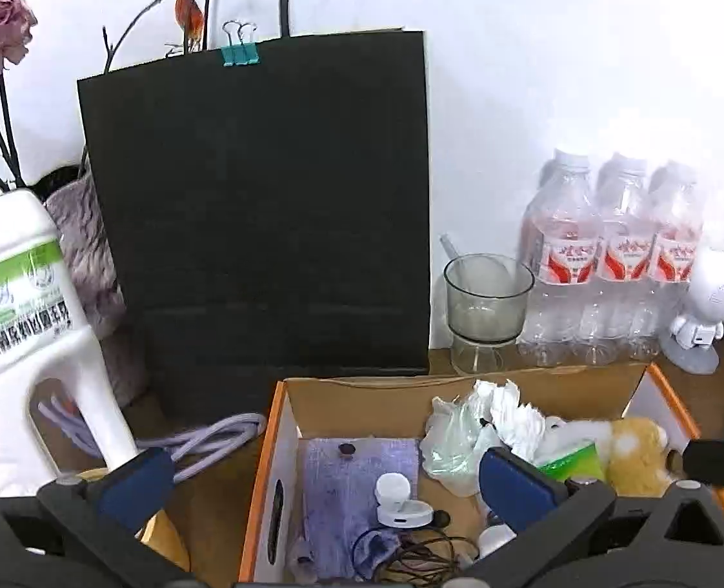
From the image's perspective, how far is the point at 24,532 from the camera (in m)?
0.07

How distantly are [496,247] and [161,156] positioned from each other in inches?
12.77

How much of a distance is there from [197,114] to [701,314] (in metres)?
0.53

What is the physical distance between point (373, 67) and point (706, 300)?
0.41 metres

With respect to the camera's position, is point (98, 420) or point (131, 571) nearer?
point (131, 571)

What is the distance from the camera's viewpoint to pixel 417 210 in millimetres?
328

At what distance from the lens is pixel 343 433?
407mm

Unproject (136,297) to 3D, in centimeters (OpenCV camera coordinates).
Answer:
(-18.7, 0.1, 37.2)

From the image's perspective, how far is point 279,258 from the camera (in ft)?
1.17

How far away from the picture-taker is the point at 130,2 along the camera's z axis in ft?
1.10

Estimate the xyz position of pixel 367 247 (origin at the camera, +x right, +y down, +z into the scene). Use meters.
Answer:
(0.004, -0.033, 0.346)

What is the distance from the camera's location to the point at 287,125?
30.7cm

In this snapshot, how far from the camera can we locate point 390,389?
38.5 cm

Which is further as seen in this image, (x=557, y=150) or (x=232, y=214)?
(x=557, y=150)

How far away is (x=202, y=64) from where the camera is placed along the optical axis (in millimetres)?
289

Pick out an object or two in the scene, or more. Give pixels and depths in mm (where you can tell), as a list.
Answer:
- purple cloth (356, 476): 360 mm
- black paper bag (259, 205): 335 mm
- cardboard box (266, 469): 304 mm
- black earphone cable (421, 553)
- white jug (1, 340): 188 mm
- white round charger (404, 511): 322 mm

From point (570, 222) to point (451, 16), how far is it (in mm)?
207
